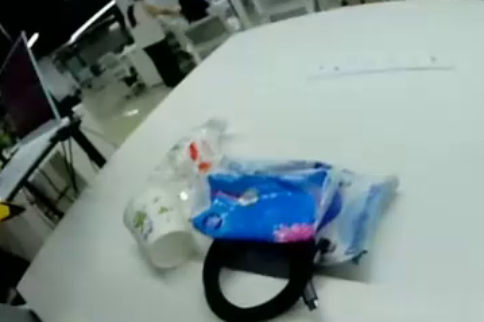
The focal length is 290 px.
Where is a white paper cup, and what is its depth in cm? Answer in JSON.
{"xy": [155, 221], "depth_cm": 30.8}
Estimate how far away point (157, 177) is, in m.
0.48
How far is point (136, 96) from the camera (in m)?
4.15
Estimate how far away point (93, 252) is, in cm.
43.6
